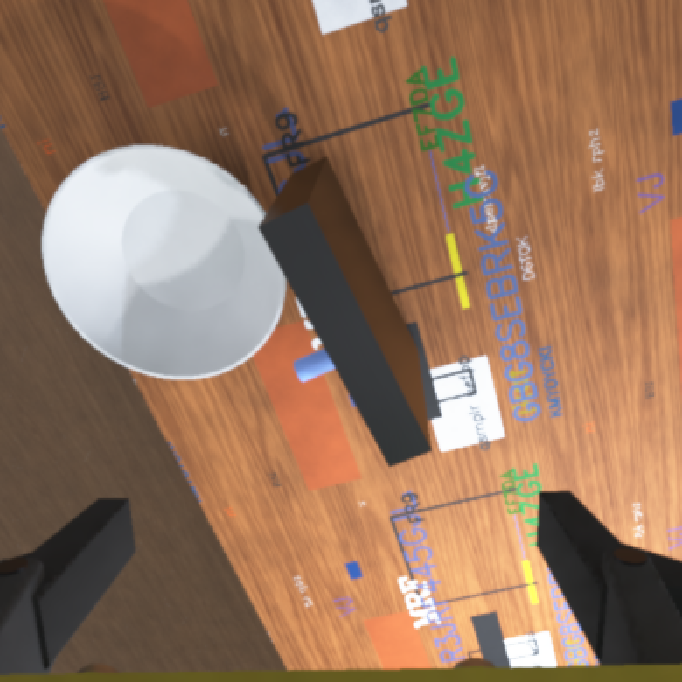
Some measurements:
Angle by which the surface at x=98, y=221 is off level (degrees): 46
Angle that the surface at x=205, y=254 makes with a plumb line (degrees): 90
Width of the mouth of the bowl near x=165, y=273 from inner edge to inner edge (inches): 6.5
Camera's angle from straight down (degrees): 24
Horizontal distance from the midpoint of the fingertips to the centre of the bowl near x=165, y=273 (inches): 6.0
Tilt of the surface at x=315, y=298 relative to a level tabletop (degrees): 0
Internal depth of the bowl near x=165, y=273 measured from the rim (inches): 1.9
